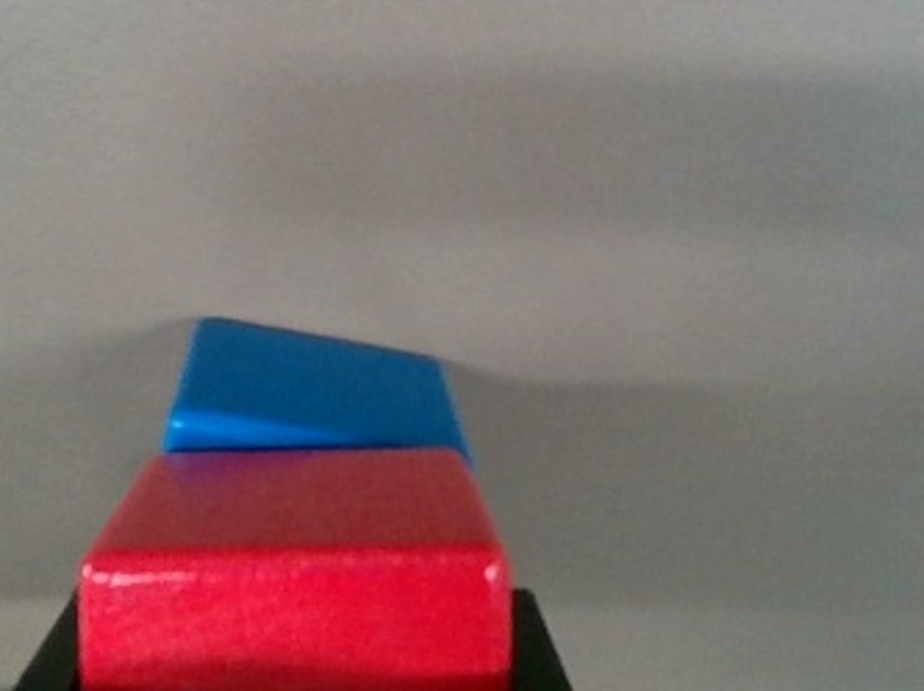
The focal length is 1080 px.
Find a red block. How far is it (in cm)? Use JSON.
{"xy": [298, 611], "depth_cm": 12.9}
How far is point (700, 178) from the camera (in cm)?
21.4
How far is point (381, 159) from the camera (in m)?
0.209
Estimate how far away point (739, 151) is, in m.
0.213
